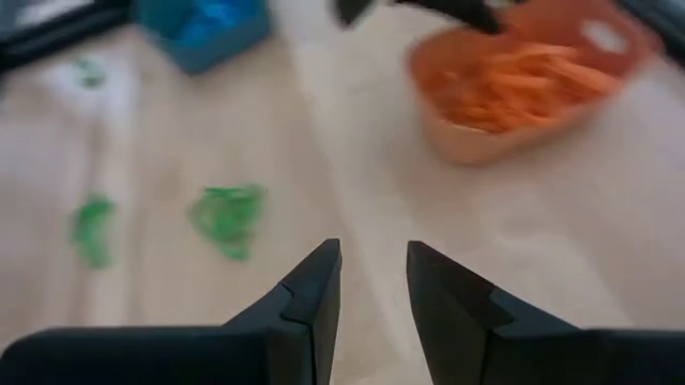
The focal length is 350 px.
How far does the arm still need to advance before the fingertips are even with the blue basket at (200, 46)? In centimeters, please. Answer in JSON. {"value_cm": 33.1}
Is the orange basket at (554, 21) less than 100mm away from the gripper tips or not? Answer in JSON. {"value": false}
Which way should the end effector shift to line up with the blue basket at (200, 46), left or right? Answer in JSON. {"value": "left"}
